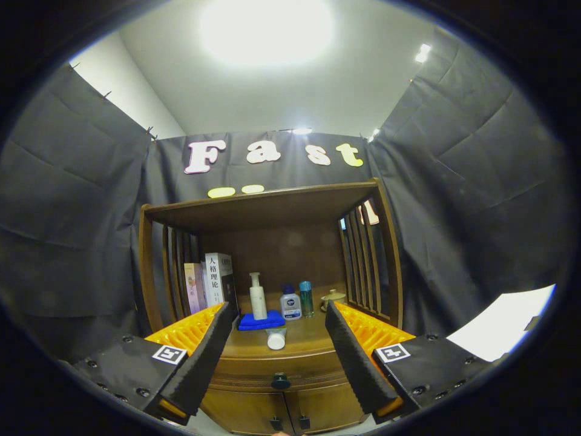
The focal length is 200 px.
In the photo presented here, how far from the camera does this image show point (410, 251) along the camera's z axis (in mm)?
1047

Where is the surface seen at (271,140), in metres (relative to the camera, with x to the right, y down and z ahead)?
(-0.134, -0.652, 1.352)

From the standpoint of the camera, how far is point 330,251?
73.0 cm

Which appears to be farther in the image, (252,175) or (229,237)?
(252,175)

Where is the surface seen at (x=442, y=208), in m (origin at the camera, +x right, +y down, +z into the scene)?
(0.923, -0.082, 0.945)

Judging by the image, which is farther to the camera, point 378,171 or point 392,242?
point 378,171

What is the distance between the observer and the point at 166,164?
1035 millimetres

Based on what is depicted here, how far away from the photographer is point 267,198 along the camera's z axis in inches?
16.89

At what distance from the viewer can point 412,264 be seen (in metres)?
1.023

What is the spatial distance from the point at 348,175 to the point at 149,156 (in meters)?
1.427

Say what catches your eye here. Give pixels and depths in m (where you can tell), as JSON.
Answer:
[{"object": "white pump bottle", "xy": [258, 297], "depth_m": 0.558}, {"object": "round dark knob", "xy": [279, 380]}, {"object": "slim teal bottle", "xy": [307, 298], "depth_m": 0.572}, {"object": "small lidded pot", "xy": [332, 298]}, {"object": "drawer", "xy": [252, 369], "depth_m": 0.279}, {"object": "folded blue cloth", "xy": [270, 322], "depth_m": 0.495}]

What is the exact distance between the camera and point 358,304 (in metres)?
0.569

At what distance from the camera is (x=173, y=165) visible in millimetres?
1043

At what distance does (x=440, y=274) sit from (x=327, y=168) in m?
1.106

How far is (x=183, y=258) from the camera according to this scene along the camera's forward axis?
52.2 cm

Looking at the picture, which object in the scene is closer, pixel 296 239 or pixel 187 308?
pixel 187 308

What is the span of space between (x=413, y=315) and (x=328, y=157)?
1.428m

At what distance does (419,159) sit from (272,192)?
127.5 cm
